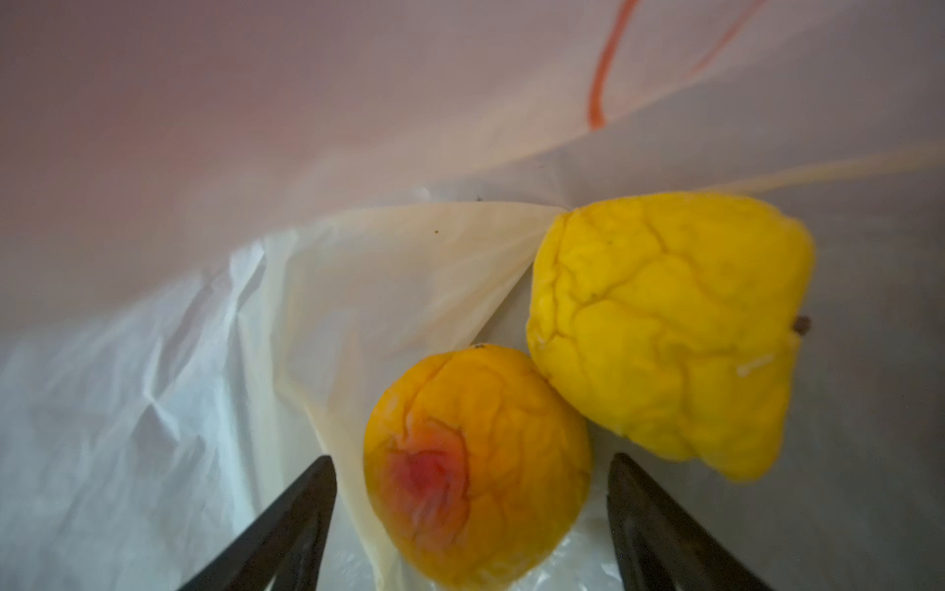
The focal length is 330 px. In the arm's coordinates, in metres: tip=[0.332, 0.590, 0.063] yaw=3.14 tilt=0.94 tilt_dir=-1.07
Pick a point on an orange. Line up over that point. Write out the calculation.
Orange: at (491, 409)
Spot straight below the gripper: (468, 478)
Gap right in the image: about 0.016 m
Gap up in the image: about 0.018 m
Image right, in the arm's axes = (cos(yaw), sin(yaw)) = (cos(3.14), sin(3.14)) = (-1.000, 0.002)
Image up, in the arm's axes = (-sin(yaw), cos(yaw)) = (-0.002, -1.000)
Move = gap right * image right + gap up * image up = 0.016 * (-1.000, 0.002) + 0.018 * (-0.002, -1.000) = (-0.016, -0.018) m
Target = tip + move = (0.332, 0.590) + (-0.016, -0.018) = (0.316, 0.572) m
Distance to move = sqrt((-0.016)^2 + (-0.018)^2) = 0.024 m
Lined up to begin with (within 0.02 m)? 0.024 >= 0.02, so no
